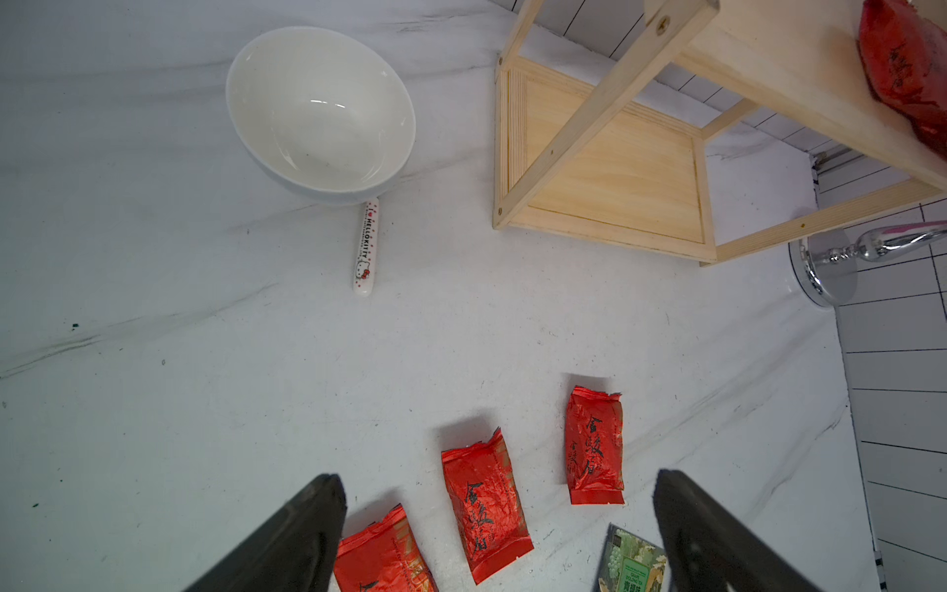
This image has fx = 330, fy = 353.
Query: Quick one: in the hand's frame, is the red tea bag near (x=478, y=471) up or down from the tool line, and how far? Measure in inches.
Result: 5.8in down
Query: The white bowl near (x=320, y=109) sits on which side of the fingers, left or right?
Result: left
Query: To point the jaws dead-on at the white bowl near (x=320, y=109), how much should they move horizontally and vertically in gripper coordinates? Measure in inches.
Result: 5.5in left / 3.7in up
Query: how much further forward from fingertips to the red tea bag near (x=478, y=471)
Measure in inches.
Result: 4.5in
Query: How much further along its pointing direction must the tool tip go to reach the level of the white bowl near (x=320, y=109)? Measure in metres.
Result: 0.249m
